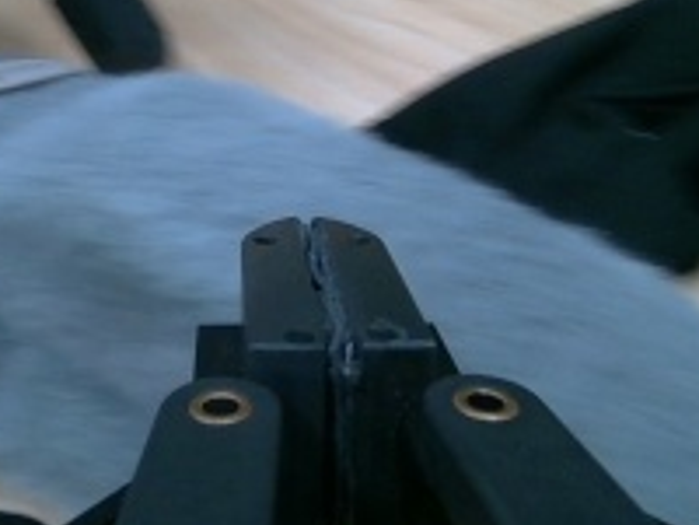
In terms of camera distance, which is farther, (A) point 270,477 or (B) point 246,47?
(B) point 246,47

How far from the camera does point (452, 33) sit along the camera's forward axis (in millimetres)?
275

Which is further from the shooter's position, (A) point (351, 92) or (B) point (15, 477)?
(A) point (351, 92)

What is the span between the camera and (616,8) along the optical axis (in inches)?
10.00

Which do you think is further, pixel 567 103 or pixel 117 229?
pixel 567 103

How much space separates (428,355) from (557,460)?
1.8cm

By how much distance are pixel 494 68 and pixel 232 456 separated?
20.2 cm

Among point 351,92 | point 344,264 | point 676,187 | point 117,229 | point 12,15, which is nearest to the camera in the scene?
point 344,264

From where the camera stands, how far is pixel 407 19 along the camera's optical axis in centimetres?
28.2

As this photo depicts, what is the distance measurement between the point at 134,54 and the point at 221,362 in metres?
0.180

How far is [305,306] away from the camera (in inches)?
3.42

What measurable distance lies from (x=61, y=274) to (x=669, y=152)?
165 mm

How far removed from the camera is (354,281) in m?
0.091

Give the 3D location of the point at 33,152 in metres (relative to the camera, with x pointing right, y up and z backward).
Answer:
(-0.065, 0.023, -0.147)

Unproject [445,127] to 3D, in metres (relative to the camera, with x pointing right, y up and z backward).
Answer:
(0.028, 0.041, -0.232)

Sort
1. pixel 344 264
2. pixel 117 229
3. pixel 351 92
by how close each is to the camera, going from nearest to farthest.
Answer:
pixel 344 264, pixel 117 229, pixel 351 92

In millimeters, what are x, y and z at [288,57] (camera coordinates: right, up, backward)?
(-23, 75, -274)

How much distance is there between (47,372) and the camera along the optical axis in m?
0.159

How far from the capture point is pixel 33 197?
142 mm

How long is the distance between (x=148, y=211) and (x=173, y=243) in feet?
0.045

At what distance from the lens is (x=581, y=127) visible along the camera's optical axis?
227 mm

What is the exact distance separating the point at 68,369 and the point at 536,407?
112 millimetres

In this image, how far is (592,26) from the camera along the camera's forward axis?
249 mm
